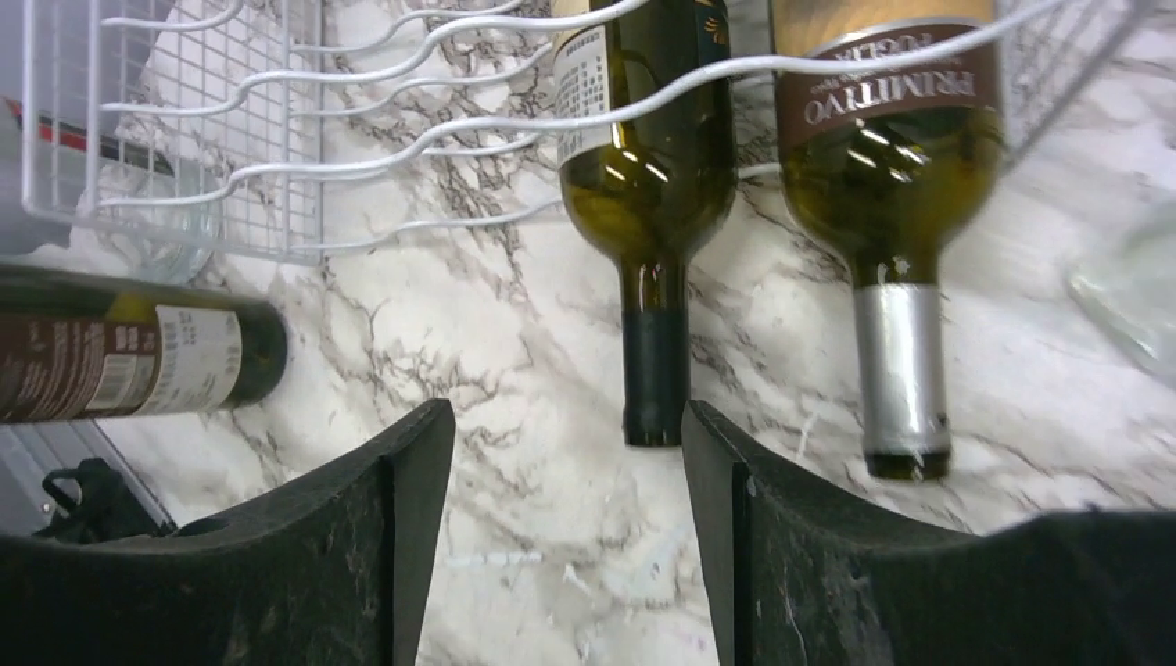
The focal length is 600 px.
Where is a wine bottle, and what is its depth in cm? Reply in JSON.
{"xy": [119, 347], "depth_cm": 28.7}
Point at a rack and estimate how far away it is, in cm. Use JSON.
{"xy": [247, 128], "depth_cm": 40.7}
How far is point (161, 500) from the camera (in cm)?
42.1
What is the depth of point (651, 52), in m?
0.22
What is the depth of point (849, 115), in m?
0.20
